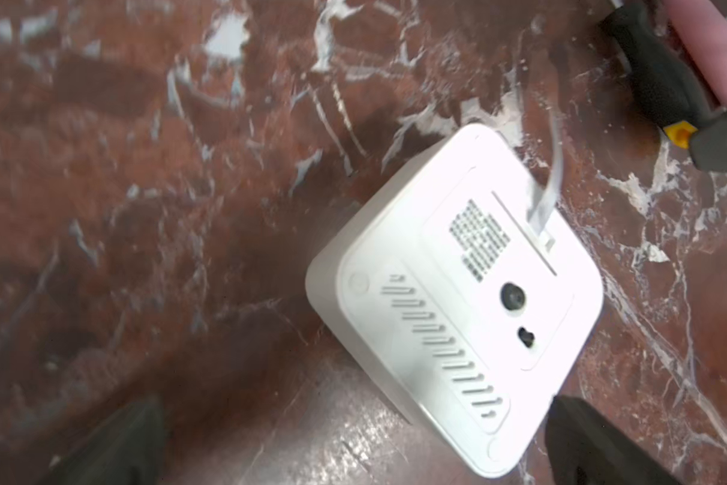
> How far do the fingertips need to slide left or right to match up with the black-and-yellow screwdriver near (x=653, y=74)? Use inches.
right: 6.8
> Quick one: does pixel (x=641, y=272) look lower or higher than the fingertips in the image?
Higher
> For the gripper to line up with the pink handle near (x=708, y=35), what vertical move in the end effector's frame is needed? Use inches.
up: 2.1
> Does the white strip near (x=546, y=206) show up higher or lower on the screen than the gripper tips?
Higher
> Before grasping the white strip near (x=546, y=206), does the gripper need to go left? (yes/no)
No
